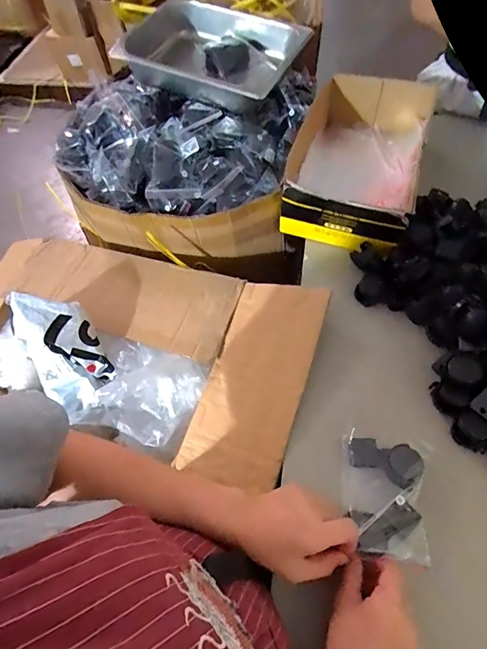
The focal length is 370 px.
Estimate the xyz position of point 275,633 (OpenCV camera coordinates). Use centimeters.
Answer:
(2.9, 27.4, 33.1)

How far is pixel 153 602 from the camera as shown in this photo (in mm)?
214

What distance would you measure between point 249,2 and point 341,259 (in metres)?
0.880

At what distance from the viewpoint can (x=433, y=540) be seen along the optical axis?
44.8 cm

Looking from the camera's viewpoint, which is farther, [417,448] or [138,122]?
[138,122]

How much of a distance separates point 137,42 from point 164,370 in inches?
25.94

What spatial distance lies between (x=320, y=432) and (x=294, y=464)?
2.14 inches

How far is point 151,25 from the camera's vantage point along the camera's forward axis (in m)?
0.757

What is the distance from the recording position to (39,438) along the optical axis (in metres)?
0.325

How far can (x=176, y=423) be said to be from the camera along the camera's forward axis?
631 millimetres

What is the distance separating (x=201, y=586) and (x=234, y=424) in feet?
0.928

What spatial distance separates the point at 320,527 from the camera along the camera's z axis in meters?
0.376

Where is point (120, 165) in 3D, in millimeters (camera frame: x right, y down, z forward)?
(-234, -303, 712)

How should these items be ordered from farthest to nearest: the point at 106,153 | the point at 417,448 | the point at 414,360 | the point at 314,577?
the point at 106,153 > the point at 414,360 > the point at 417,448 > the point at 314,577

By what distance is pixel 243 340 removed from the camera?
61.2 centimetres

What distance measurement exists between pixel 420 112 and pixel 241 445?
0.691 meters

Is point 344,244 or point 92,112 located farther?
point 92,112

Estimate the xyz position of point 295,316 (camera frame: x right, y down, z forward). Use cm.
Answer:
(8.0, -1.2, 57.7)

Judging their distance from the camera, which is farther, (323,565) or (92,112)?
(92,112)

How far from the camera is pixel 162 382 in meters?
0.630

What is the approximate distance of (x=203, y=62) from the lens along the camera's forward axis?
793mm

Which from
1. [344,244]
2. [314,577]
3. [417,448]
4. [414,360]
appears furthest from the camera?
[344,244]

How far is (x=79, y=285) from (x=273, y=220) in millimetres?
406
